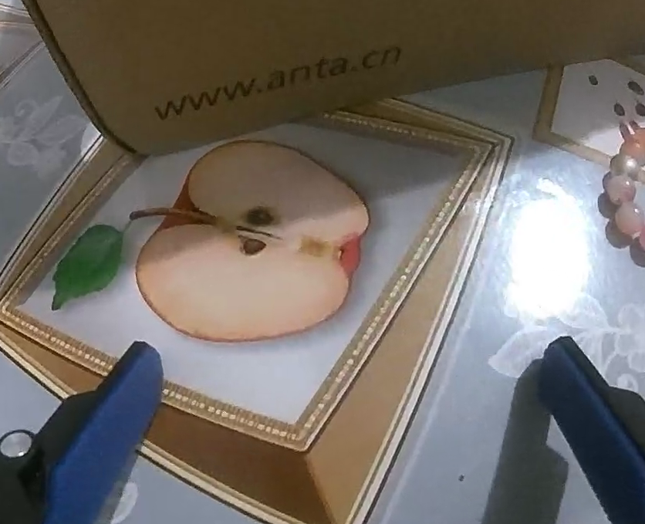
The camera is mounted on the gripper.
Find the printed half apple. Give the pixel, then the depth in cm.
column 254, row 238, 13.5 centimetres

Which is at a greater distance from the camera, point column 272, row 178 or point column 530, row 495?
Point column 272, row 178

Report the depth value at point column 476, row 391. Report lengths in cm.
Approximately 11.4 centimetres

